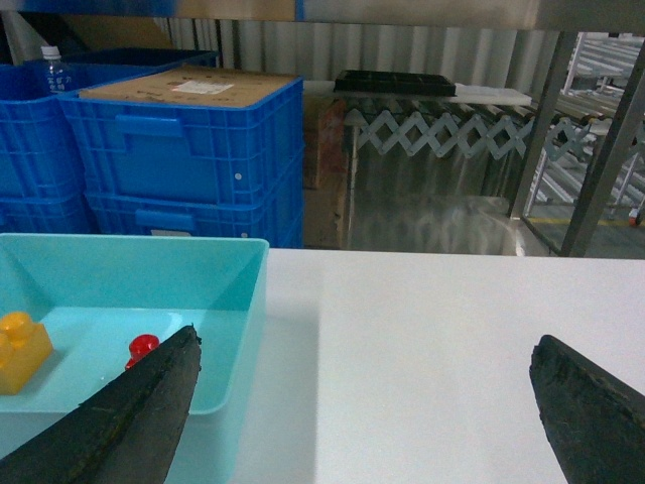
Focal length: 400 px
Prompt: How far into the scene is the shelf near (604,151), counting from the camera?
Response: about 0.929 m

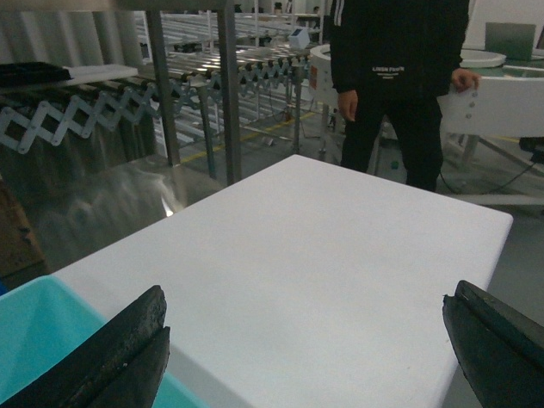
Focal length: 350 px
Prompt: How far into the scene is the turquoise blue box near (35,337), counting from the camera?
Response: about 0.337 m

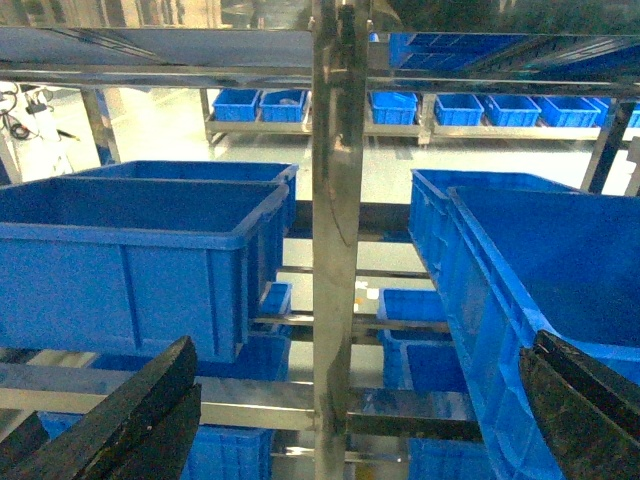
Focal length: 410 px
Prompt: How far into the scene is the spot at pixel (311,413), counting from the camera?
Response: about 0.450 m

